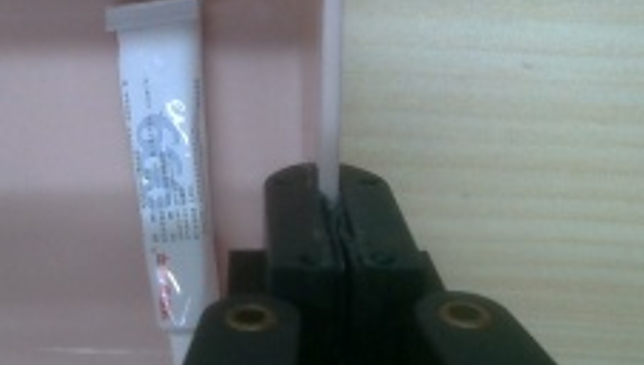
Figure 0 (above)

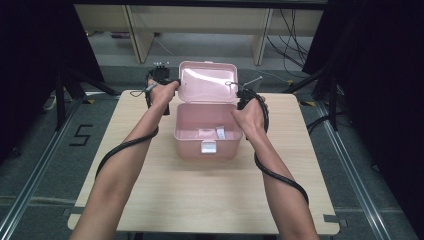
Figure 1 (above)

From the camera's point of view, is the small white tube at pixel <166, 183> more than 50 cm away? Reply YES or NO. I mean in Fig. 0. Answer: NO.
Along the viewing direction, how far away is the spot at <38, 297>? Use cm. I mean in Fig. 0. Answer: 21.2 cm.
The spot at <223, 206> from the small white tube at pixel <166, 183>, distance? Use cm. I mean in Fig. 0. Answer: 2.1 cm.
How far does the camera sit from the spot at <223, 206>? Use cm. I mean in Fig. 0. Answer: 20.7 cm.
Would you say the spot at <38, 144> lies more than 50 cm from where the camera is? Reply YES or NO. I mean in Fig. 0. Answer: NO.
